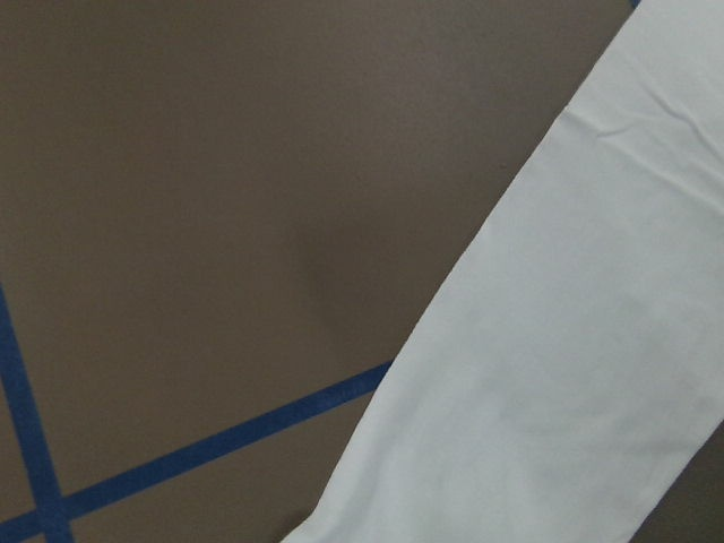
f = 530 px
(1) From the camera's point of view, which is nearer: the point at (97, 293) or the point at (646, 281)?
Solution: The point at (97, 293).
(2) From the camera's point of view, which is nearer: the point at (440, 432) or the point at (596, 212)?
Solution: The point at (440, 432).
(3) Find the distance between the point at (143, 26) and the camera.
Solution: 0.271m.
